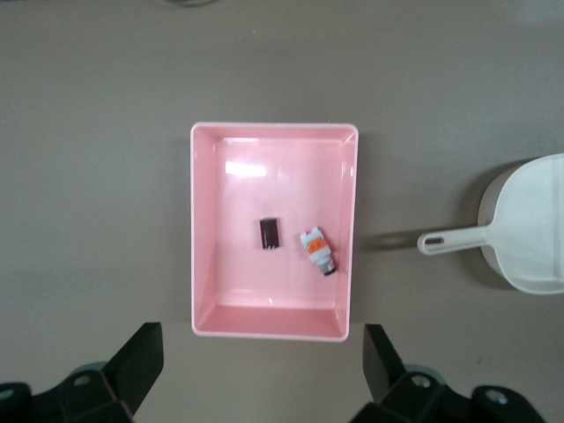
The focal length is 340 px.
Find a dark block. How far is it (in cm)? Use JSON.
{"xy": [271, 234], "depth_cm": 59.2}
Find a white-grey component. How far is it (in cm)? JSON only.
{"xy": [318, 250], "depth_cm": 58.1}
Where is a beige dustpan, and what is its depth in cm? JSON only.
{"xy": [529, 225], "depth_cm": 58.4}
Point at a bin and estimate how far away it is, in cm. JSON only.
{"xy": [274, 129], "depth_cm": 50.3}
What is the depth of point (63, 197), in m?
0.62
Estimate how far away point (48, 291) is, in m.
0.63
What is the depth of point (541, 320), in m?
0.60
